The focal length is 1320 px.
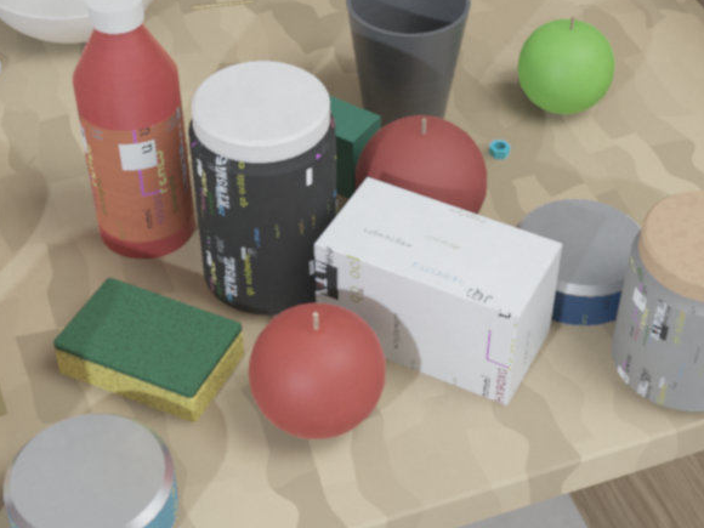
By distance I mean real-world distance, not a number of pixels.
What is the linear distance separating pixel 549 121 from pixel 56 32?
0.359m

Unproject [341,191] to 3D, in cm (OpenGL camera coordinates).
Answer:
(-0.7, 4.8, -87.6)

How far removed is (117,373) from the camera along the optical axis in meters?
0.742

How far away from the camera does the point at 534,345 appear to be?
76.4 centimetres

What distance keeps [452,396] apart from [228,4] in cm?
42.6

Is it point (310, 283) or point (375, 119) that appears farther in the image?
point (375, 119)

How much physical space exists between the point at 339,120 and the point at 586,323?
209mm

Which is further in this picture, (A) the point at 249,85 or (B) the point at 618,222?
(B) the point at 618,222

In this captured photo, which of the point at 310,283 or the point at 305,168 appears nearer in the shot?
the point at 305,168

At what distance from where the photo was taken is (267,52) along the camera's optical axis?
995 mm

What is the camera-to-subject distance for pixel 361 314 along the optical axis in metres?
0.760

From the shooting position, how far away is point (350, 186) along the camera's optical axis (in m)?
0.868

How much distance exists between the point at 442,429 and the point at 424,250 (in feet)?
0.329

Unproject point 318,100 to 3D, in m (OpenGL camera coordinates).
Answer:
(-0.018, 0.091, -0.732)

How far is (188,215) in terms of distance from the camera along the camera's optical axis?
0.837 metres

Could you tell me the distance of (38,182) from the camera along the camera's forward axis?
0.888m

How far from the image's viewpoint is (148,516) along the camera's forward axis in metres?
0.658
